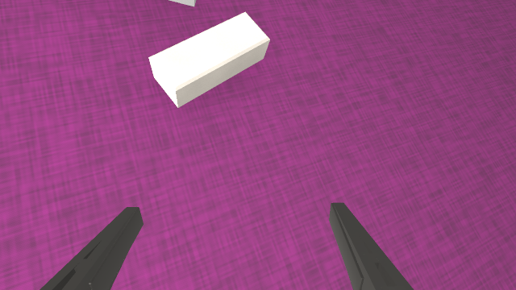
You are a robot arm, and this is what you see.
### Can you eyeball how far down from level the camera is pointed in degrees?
67 deg.

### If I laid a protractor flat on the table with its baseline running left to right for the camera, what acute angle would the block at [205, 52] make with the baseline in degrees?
40 deg.

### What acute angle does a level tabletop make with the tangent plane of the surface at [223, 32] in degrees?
0 deg.

